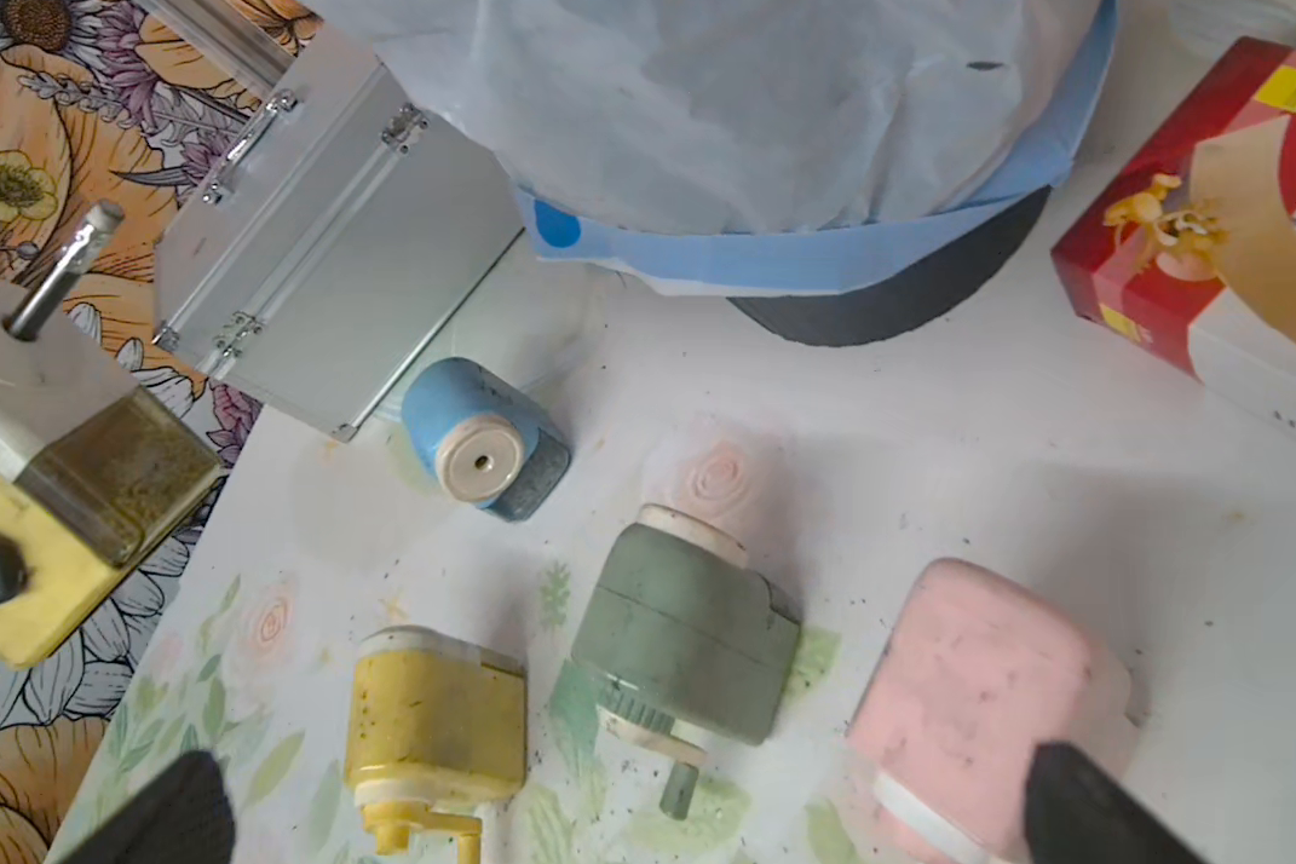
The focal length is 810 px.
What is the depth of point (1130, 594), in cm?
28.1
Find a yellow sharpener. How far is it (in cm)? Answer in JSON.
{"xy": [438, 750], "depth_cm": 36.2}
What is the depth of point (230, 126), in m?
0.801
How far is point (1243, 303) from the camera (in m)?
0.260
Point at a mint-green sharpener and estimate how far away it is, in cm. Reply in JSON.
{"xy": [687, 629], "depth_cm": 29.7}
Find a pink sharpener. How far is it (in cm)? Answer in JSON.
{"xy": [995, 680], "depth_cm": 22.5}
